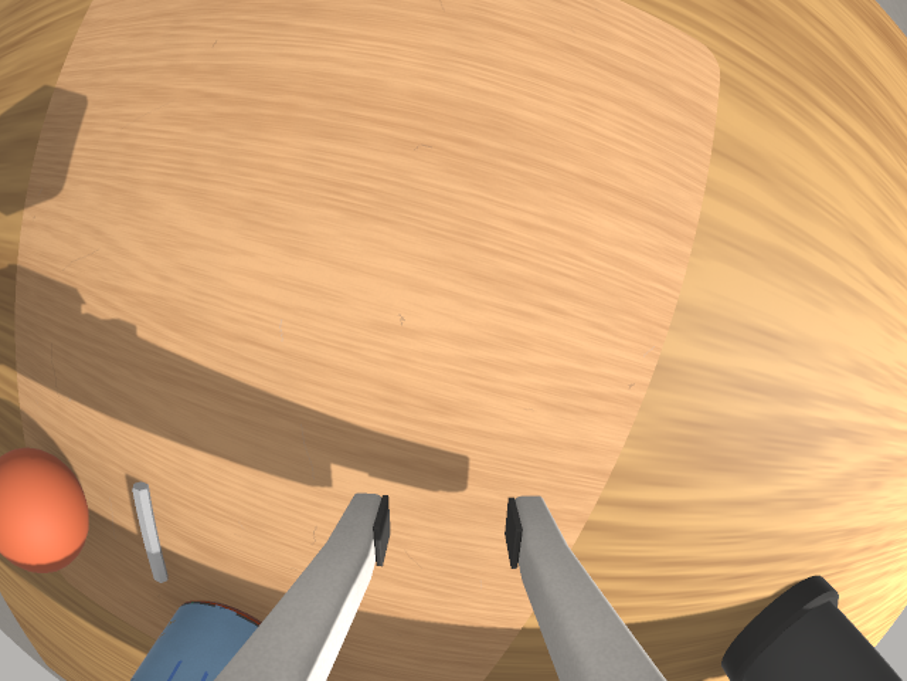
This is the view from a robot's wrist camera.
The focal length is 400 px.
left or right from the fingertips to the ball: left
fingertip-to-driver bit displacement: left by 0.124 m, down by 0.033 m, forward by 0.009 m
depth at the ball: 0.089 m
hand move to the point at column 517, row 441: right by 0.021 m, up by 0.016 m, forward by 0.016 m
the point at column 479, row 558 forward separation from the gripper tips along the gripper's axis: 0.017 m
left or right from the fingertips to the point at column 369, row 369: left
gripper advance to level with the point at column 369, row 369: 0.014 m
the point at column 479, row 558 in-plane gripper correction: right by 0.011 m, down by 0.031 m
